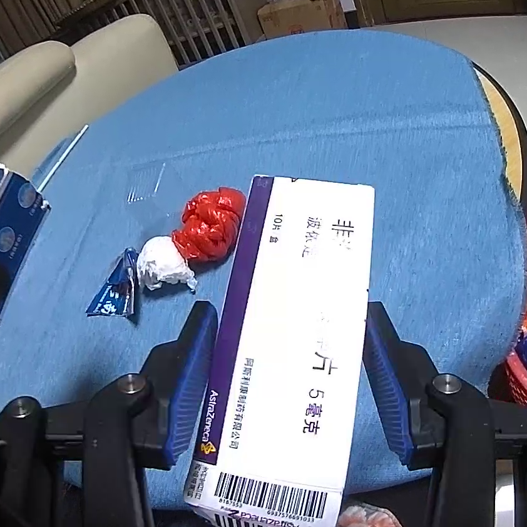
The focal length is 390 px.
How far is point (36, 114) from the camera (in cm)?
72.8
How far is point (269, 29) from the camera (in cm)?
225.1
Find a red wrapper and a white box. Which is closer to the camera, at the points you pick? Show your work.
Red wrapper: pixel (213, 217), depth ≈ 33.7 cm
White box: pixel (271, 446), depth ≈ 9.0 cm
Compare the depths: 9.0 < 33.7
Closer: white box
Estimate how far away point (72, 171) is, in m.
0.661
